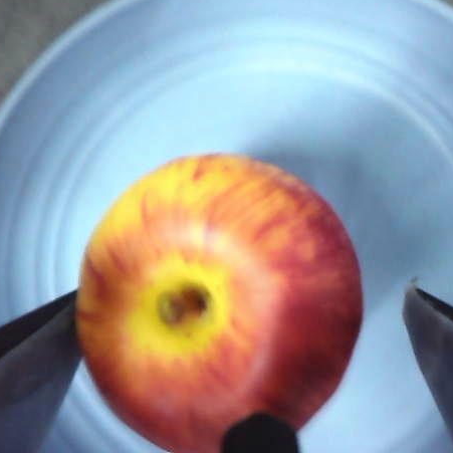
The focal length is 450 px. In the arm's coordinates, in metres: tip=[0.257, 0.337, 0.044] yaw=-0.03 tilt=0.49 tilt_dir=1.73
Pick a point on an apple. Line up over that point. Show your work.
Apple: pixel (220, 294)
Where the gripper would land: (253, 297)
Offset right in the image ≈ -0.003 m
Offset up in the image ≈ 0.004 m
Image right, in the arm's axes = (cos(yaw), sin(yaw)) = (cos(-0.03), sin(-0.03)) = (1.000, -0.030)
Image up, in the arm's axes = (-sin(yaw), cos(yaw)) = (0.030, 1.000)
Move = offset right · image right + offset up · image up = -0.003 · (1.000, -0.030) + 0.004 · (0.030, 1.000) = (-0.003, 0.004) m
Goal = tip + move = (0.257, 0.337) + (-0.003, 0.004) = (0.254, 0.341) m
Distance to move = √((-0.003)² + 0.004²) = 0.005 m
Already lined up (within 0.02 m)? 0.005 < 0.02, so yes
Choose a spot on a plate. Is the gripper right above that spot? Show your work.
Plate: pixel (345, 78)
Where the gripper would land: (253, 297)
Offset right in the image ≈ 0.030 m
Offset up in the image ≈ 0.078 m
Image right, in the arm's axes = (cos(yaw), sin(yaw)) = (cos(-0.03), sin(-0.03)) = (1.000, -0.030)
Image up, in the arm's axes = (-sin(yaw), cos(yaw)) = (0.030, 1.000)
Move = offset right · image right + offset up · image up = 0.030 · (1.000, -0.030) + 0.078 · (0.030, 1.000) = (0.032, 0.077) m
Goal = tip + move = (0.257, 0.337) + (0.032, 0.077) = (0.289, 0.414) m
Distance to move = √(0.032² + 0.077²) = 0.083 m
Lined up (within 0.02 m)? 0.083 ≥ 0.02, so no
